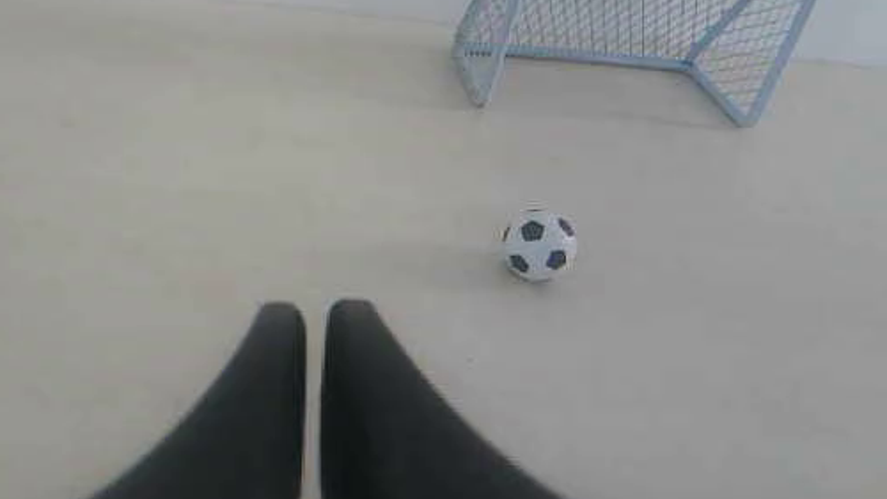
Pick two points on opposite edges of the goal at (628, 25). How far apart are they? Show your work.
Real span ≈ 21.8 cm
Edge pixels: (467, 8), (795, 44)
Span in pixels = √((795 - 467)² + (44 - 8)²) = 330 px
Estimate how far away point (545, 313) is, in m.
0.41
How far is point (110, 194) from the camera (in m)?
0.45
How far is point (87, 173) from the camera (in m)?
0.46
